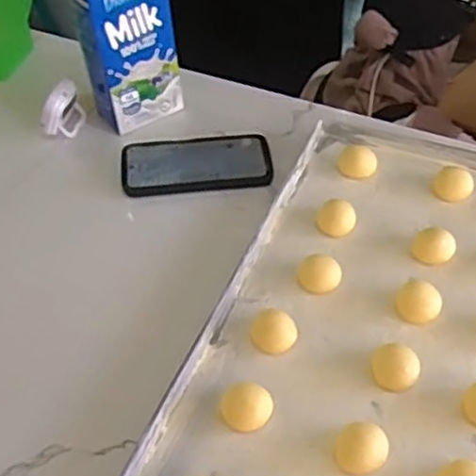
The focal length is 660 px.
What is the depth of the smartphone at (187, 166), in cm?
76.7
